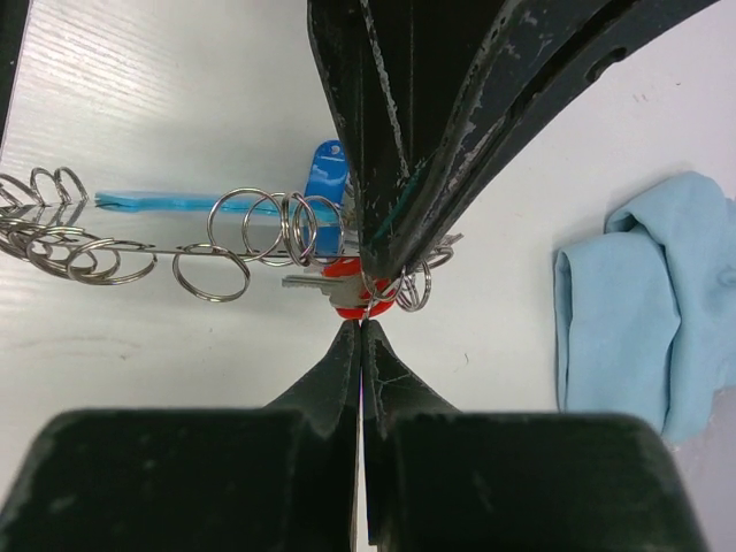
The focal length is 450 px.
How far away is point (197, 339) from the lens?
24.8 centimetres

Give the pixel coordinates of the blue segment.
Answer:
[328,185]

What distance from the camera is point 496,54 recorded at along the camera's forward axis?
0.078m

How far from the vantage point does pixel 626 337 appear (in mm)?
400

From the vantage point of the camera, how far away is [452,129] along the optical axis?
9.3 cm

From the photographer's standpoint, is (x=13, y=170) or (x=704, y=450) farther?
(x=704, y=450)

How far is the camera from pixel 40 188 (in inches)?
7.95

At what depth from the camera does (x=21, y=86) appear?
19.3 cm

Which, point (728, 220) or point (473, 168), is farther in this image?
point (728, 220)

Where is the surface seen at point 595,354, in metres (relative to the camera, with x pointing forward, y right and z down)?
(0.403, 0.205, 0.070)

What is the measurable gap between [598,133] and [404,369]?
0.384 metres

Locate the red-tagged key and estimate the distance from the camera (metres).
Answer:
(343, 293), 0.156 metres

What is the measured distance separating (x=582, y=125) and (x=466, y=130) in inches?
13.69

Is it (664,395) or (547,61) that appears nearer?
(547,61)

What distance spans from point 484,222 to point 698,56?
0.331 meters

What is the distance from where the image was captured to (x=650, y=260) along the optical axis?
0.383 meters

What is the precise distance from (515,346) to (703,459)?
37.8 cm

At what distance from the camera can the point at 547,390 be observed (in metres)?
0.414

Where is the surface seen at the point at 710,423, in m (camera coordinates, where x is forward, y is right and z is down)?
(0.553, 0.426, 0.182)
